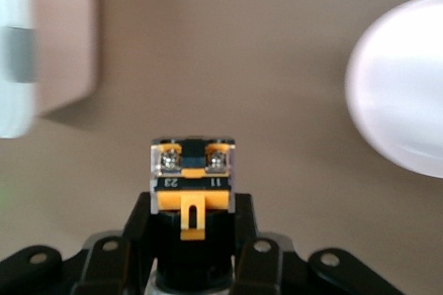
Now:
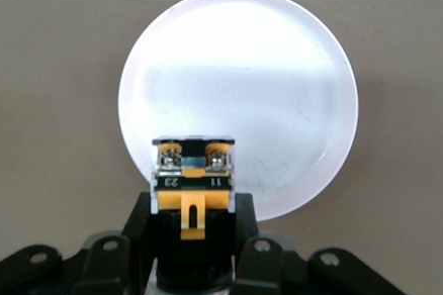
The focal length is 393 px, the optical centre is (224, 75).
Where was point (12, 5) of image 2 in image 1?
out of view
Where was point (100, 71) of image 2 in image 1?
[332, 49]
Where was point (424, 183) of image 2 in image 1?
out of view
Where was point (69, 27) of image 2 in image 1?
[311, 16]
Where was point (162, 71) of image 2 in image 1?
[384, 53]
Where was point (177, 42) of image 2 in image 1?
[399, 32]
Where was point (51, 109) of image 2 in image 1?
[291, 74]
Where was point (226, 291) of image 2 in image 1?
moved
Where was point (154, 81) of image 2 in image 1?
[376, 60]
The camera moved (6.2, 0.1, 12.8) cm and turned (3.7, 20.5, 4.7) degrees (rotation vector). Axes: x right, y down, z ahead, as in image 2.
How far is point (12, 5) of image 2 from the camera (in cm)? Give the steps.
In image 1: out of view, so can't triangulate
Estimated depth ≈ 32.9 cm
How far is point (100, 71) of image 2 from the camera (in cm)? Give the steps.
In image 1: (332, 49)
Lens distortion: small
Without the rotation = (332, 49) rotated by (-3.7, -20.5, -4.7) degrees = (187, 72)
Parallax in x = 187 − 100 = 87 px
Pixels from centre = 187 − 224 = -37 px
Depth = (focal length × move right − pixels from centre × move ahead) / parallax = (393 × 6.2 − (-37) × 12.8) / 87 = (2436.6 − (-473.6)) / 87 = 2910.2 / 87 = 33.5 cm
